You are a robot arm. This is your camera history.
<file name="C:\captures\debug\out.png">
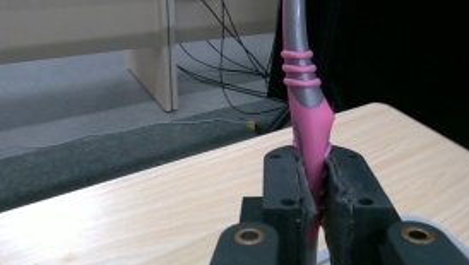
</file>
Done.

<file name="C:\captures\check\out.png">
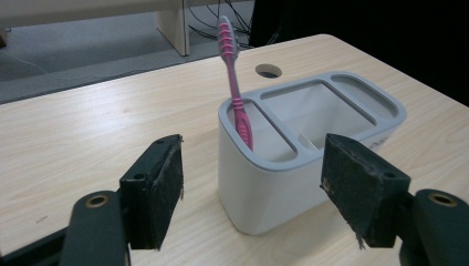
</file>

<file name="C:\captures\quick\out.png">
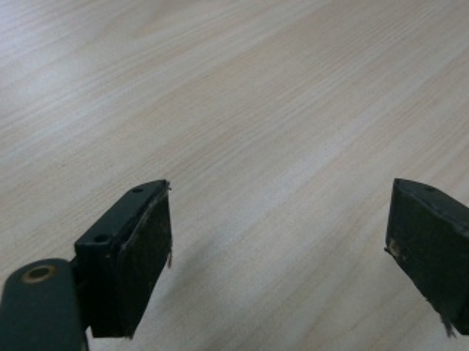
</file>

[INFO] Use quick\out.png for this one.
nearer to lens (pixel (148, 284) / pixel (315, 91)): pixel (148, 284)
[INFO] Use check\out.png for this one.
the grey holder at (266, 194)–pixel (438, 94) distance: 1.5 ft
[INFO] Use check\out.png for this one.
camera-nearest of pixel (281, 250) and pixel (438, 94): pixel (281, 250)
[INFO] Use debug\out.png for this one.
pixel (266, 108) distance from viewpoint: 6.4 ft
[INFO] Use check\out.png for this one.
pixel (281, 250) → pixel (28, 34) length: 7.8 ft
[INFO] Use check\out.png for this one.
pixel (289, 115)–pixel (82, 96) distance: 1.0 ft
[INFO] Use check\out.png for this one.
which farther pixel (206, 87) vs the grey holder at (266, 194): pixel (206, 87)
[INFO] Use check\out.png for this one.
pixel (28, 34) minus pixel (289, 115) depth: 5.1 ft
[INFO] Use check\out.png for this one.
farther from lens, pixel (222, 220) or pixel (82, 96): pixel (82, 96)
